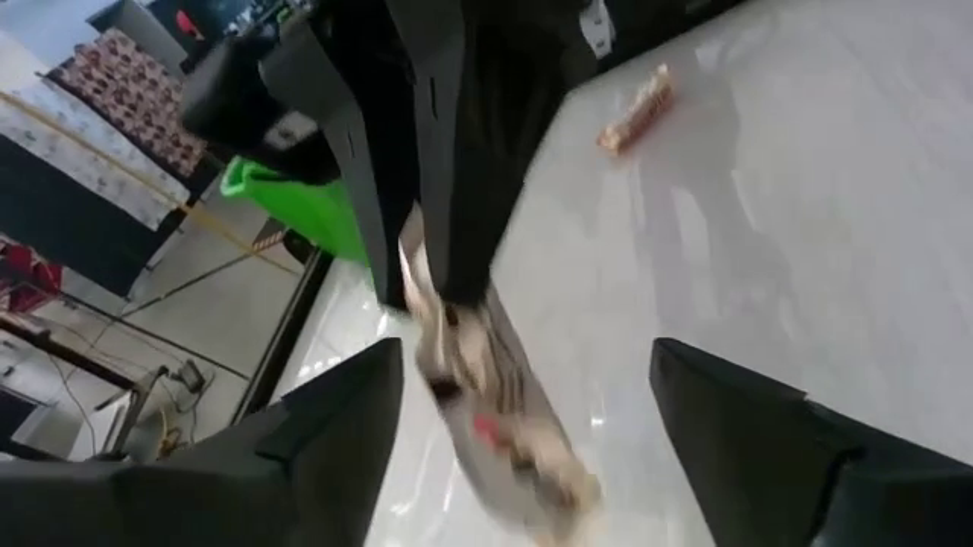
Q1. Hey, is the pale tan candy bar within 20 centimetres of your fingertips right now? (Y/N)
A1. N

